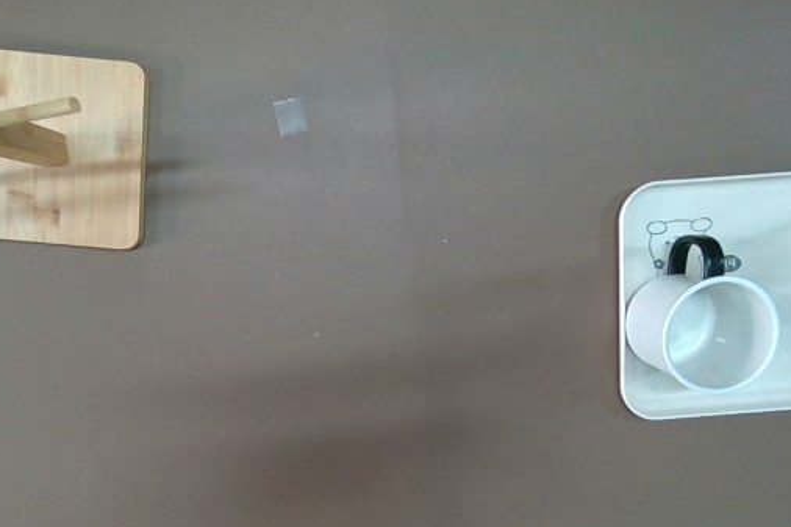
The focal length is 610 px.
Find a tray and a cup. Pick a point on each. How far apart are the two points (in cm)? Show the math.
Tray: pixel (754, 213), depth ≈ 54.4 cm
Cup: pixel (705, 330), depth ≈ 56.0 cm
Offset across the image ≈ 11.2 cm
Depth offset = 56.0 - 54.4 = 1.6 cm
Total distance = √(offset across the image² + depth offset²) = √(11.2² + 1.6²) = 11.3 cm
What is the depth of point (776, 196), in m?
0.541
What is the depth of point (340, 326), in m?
0.554
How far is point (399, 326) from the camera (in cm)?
55.5
